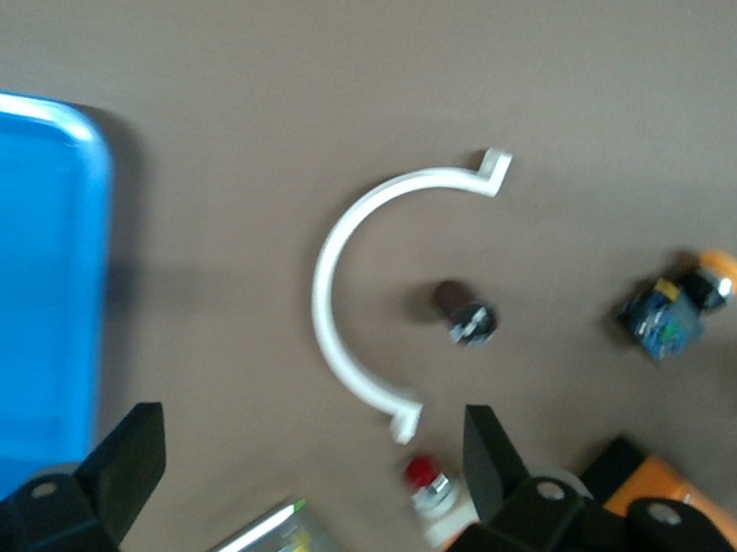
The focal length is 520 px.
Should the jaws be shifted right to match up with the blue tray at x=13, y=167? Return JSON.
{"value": false}
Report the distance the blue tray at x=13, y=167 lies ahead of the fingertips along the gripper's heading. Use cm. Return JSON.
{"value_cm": 15.2}
